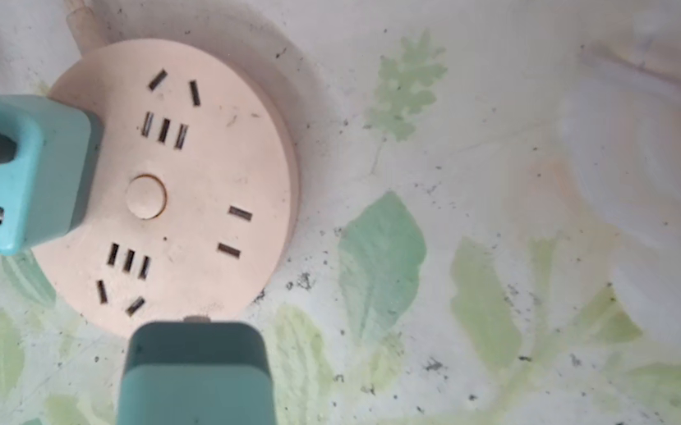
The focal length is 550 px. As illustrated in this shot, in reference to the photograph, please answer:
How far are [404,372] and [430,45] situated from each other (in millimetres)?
111

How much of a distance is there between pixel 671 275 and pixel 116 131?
190 millimetres

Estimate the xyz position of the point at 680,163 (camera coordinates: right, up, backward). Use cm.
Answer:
(10.3, 1.5, -21.1)

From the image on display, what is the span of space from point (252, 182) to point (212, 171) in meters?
0.014

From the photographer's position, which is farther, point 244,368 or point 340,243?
point 340,243

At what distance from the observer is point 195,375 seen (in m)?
0.091

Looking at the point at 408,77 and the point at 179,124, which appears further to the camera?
the point at 408,77

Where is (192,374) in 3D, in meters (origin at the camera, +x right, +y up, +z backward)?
(-0.026, -0.026, -0.091)

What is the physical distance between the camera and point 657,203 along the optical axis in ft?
0.698

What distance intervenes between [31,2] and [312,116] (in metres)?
0.121

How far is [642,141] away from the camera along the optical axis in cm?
20.9

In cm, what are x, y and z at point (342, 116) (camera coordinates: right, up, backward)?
(-0.2, 3.2, -20.7)

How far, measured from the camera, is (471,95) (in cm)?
20.6

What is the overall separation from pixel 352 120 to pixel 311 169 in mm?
22

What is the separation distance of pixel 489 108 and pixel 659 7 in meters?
0.054

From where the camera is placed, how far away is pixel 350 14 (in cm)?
20.1

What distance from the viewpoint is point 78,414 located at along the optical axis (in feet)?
0.738

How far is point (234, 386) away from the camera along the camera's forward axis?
0.092m

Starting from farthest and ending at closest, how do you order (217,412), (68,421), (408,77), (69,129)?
(68,421) → (408,77) → (69,129) → (217,412)

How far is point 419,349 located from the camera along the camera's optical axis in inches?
8.68

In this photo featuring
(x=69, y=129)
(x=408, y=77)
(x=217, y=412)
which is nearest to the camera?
(x=217, y=412)

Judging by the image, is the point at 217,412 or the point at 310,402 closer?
the point at 217,412

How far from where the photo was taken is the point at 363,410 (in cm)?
22.4
